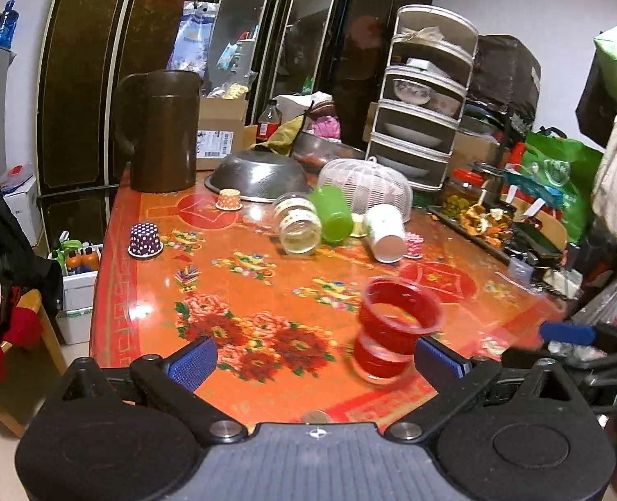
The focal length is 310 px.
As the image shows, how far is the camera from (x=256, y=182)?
598 mm

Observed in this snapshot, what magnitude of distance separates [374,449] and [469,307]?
0.400 metres

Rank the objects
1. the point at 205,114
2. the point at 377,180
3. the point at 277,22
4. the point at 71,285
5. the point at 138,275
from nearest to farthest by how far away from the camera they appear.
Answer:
the point at 138,275, the point at 377,180, the point at 205,114, the point at 71,285, the point at 277,22

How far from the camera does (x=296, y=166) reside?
2.156ft

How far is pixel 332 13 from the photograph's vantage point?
1.091 metres

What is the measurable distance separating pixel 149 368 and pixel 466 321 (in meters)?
0.379

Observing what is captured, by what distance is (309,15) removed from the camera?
106.5 cm

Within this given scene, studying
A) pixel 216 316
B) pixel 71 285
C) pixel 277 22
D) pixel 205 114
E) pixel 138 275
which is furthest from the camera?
pixel 277 22

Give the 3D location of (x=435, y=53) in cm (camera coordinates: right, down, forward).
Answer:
(30.7, -49.0, 58.8)

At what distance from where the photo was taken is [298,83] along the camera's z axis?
1229 millimetres

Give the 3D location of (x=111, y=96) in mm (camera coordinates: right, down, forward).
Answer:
(-731, -582, 854)

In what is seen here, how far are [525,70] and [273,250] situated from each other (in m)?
1.227

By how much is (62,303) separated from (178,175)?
739 millimetres

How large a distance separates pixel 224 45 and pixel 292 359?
1.187 meters

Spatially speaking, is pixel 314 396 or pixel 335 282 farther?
pixel 335 282

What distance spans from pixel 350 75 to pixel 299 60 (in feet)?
0.910

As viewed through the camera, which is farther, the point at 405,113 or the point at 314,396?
the point at 405,113

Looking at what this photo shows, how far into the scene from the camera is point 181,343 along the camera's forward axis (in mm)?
247

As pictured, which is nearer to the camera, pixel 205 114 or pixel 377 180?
pixel 377 180

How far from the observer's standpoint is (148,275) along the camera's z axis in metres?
0.321

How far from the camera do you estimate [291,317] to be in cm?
30.9

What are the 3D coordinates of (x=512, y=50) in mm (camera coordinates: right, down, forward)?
(782, -798, 790)

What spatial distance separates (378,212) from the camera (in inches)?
18.31
